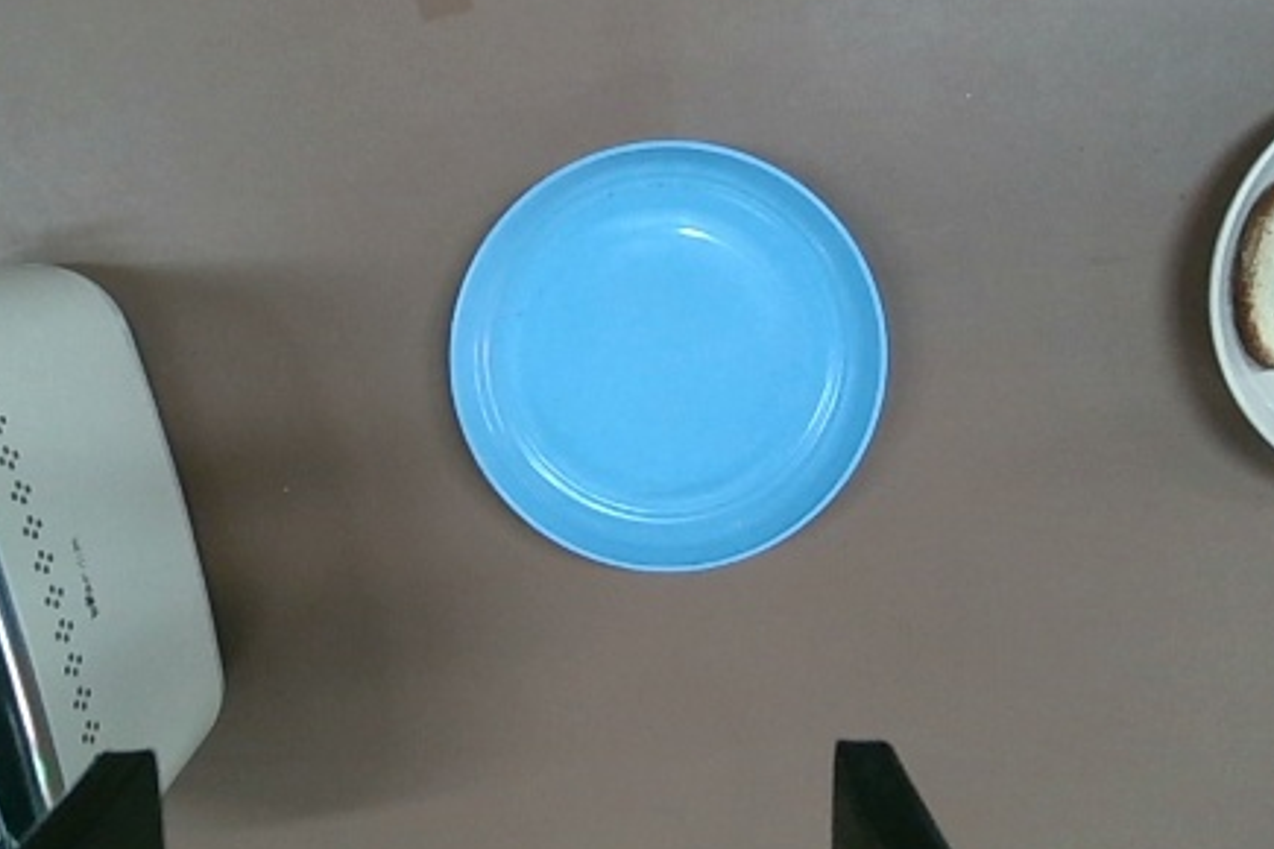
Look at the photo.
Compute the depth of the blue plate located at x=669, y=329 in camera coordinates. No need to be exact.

It's roughly 53 centimetres from the lens.

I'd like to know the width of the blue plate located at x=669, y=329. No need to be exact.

Best guess: 20 centimetres.

